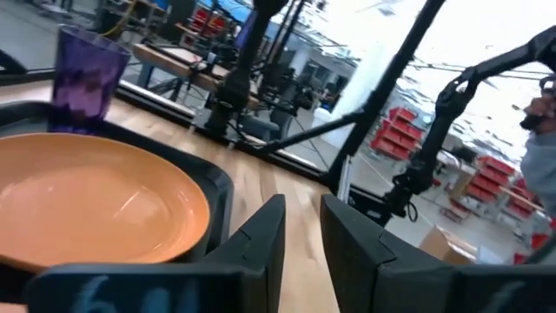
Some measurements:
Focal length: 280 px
**Question:** Estimate the distance from the camera to pixel (x=89, y=75). Reply in plain English.
**Answer:** 38.1 centimeters.

**Question:** Give me the depth of pixel (x=283, y=104). Reply in plain English.
**Answer:** 197.8 centimeters or so.

**Question:** What depth would a depth sensor at the camera report for pixel (x=19, y=236)? Reply in plain English.
**Answer:** It's roughly 25.4 centimeters from the lens.

**Question:** From this vantage point, how far off is pixel (x=532, y=18)? Reply in plain English.
**Answer:** Around 357.3 centimeters.

